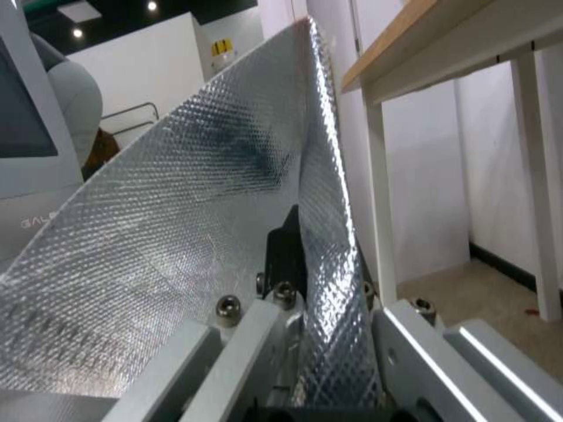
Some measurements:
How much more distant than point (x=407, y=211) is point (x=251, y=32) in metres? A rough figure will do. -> 3.9m
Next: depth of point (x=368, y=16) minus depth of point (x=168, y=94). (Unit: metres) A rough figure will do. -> -1.8m
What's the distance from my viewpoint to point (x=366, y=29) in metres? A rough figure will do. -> 1.2m
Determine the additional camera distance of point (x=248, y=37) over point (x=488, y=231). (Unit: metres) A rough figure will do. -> 4.0m
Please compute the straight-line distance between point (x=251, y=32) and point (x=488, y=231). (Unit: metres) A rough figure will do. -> 5.0m
